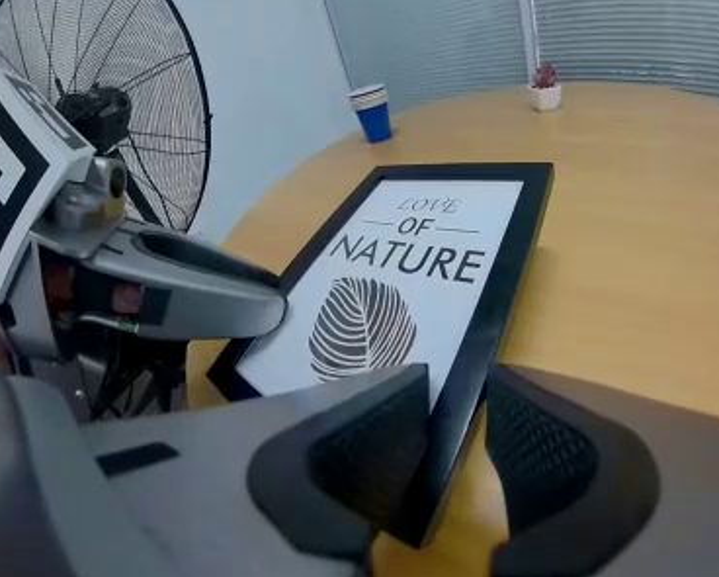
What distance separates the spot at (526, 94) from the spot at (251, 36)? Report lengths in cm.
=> 147.8 cm
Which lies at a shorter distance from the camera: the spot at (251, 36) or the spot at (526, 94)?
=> the spot at (526, 94)
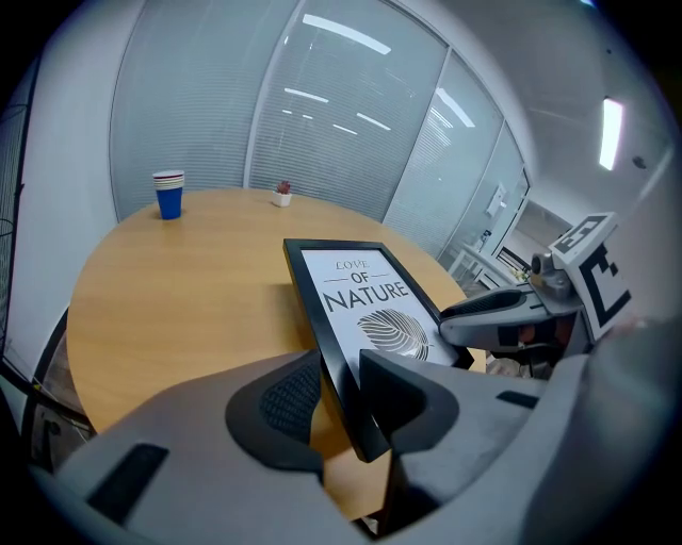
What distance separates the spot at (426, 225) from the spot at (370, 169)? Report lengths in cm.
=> 91.6 cm
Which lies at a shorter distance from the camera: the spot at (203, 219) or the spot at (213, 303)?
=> the spot at (213, 303)
